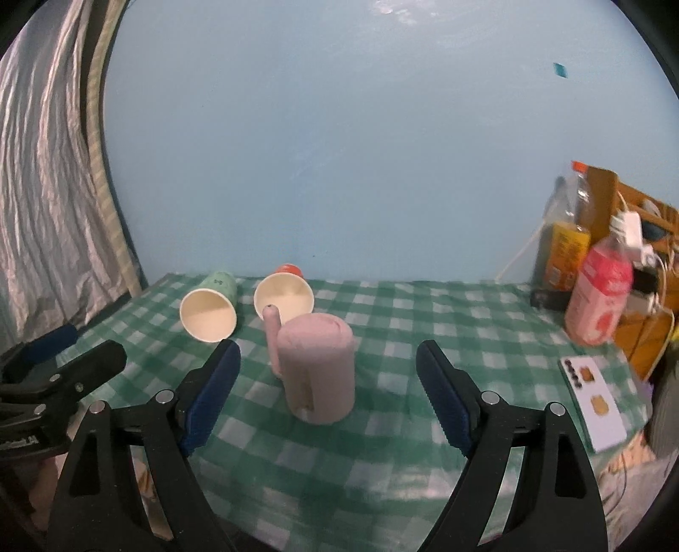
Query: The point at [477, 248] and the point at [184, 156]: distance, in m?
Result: 0.65
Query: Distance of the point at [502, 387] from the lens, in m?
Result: 0.24
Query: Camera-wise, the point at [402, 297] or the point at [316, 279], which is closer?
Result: point at [402, 297]
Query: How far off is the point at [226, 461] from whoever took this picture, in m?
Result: 0.19
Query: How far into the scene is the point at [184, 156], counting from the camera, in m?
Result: 0.48
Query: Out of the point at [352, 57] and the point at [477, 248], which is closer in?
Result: point at [352, 57]
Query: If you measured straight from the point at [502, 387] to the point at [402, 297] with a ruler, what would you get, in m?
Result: 0.24
